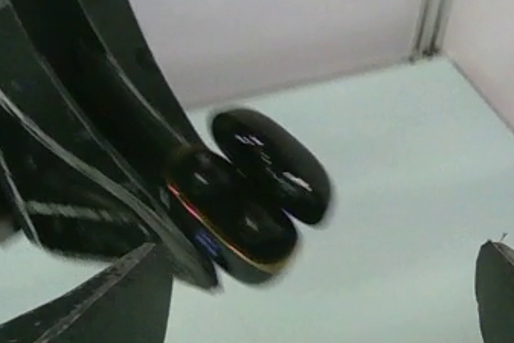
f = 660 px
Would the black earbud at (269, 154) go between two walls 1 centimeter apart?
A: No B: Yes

A: No

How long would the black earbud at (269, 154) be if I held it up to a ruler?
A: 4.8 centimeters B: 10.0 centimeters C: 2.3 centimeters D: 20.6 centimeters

A: 4.8 centimeters

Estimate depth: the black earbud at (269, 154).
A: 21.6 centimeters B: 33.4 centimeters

A: 21.6 centimeters

